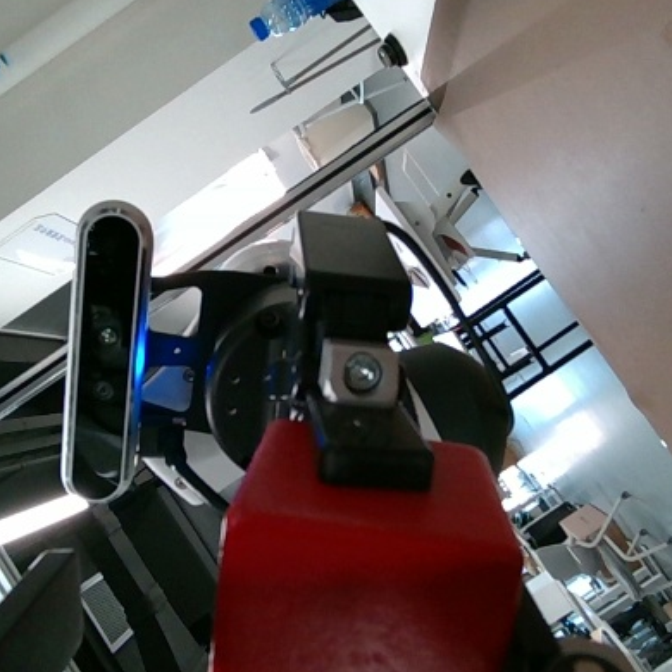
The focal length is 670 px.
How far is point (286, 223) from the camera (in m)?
1.271
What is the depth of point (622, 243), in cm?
87.5
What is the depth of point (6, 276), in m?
2.999
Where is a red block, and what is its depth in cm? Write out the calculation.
Pixel: (367, 602)
Edge pixels: (219, 577), (515, 606)
Apparent span = √((515 - 219)² + (606 - 577)²) = 297 px
Real span ≈ 5.0 cm
Depth = focal length × real span / apparent span = 670 × 5.0 / 297 = 11.3 cm
